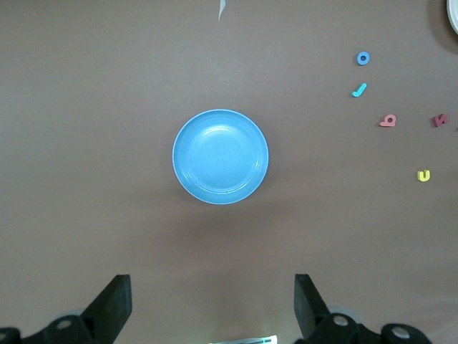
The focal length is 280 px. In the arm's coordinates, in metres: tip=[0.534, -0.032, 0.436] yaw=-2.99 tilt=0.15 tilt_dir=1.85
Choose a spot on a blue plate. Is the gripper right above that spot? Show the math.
Blue plate: at (220, 155)
Where the gripper would land: (222, 157)
Offset right in the image ≈ -0.005 m
Offset up in the image ≈ 0.003 m
Image right, in the arm's axes = (cos(yaw), sin(yaw)) = (cos(-2.99), sin(-2.99)) = (-0.989, -0.151)
Image up, in the arm's axes = (-sin(yaw), cos(yaw)) = (0.151, -0.989)
Move = offset right * image right + offset up * image up = -0.005 * (-0.989, -0.151) + 0.003 * (0.151, -0.989) = (0.005, -0.002) m
Target = tip + move = (0.534, -0.032) + (0.005, -0.002) = (0.539, -0.034) m
Length of the move = sqrt(0.005^2 + (-0.002)^2) = 0.005 m
Lined up (within 0.02 m)? 0.005 < 0.02, so yes
